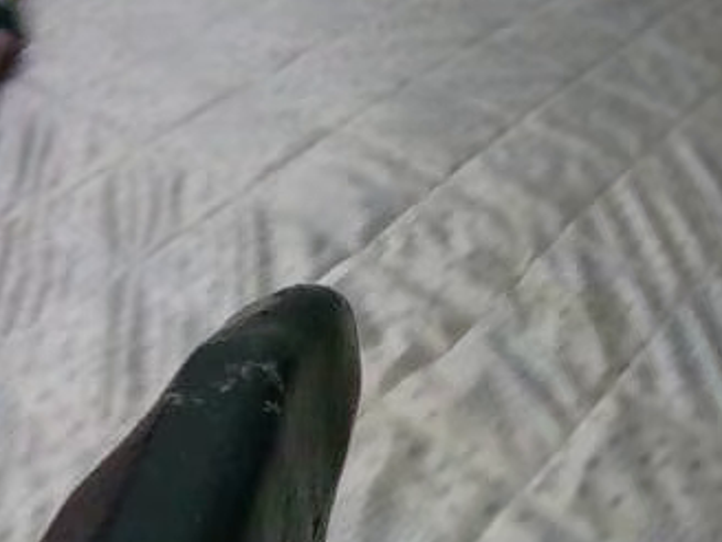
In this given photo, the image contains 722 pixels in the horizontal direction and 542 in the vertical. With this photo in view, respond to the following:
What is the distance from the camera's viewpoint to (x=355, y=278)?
1.867 feet

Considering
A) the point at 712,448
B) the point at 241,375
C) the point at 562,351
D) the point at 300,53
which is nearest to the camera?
the point at 241,375

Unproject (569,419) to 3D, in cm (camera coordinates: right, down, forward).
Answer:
(11.5, 8.3, 48.5)

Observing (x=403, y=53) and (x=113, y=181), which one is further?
(x=403, y=53)

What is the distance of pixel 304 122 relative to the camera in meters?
0.692

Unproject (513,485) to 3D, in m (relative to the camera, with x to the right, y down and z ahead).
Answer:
(0.079, 0.111, 0.456)

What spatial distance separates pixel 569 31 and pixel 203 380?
78.4 centimetres

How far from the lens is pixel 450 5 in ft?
2.717

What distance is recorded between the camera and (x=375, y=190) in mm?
632

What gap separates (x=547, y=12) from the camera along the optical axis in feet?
2.694

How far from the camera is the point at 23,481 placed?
0.472m

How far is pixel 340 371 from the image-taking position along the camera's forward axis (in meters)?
0.099

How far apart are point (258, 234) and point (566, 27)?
0.378 metres

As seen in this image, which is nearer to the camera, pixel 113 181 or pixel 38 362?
pixel 38 362

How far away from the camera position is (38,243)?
59.9 centimetres

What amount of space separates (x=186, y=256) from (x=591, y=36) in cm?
42.8

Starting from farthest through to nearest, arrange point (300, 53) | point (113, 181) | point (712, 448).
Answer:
1. point (300, 53)
2. point (113, 181)
3. point (712, 448)

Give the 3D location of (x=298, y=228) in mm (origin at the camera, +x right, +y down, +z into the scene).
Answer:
(-40, -28, 605)

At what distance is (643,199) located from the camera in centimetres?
62.4

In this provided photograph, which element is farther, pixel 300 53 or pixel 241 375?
pixel 300 53

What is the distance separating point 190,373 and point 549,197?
0.572 m

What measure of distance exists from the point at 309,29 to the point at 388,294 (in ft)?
1.083

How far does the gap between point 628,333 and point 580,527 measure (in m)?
0.139
